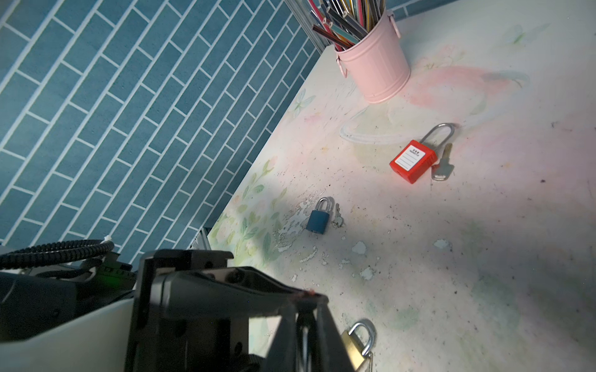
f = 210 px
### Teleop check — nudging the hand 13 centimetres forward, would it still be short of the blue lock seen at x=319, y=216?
Yes.

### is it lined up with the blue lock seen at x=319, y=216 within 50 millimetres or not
No.

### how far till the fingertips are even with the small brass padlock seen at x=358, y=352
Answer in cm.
7.5 centimetres.

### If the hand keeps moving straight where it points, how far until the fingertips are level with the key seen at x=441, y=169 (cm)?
19.3 centimetres.

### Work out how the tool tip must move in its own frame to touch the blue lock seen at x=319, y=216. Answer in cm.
Right 3.3 centimetres, down 10.7 centimetres and forward 24.7 centimetres.

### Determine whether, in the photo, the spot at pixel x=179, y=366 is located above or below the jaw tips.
Below.

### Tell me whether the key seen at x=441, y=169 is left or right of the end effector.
Right.

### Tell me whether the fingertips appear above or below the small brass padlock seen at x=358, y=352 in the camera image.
Above.

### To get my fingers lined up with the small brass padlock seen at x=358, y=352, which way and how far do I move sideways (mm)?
Right 65 millimetres.

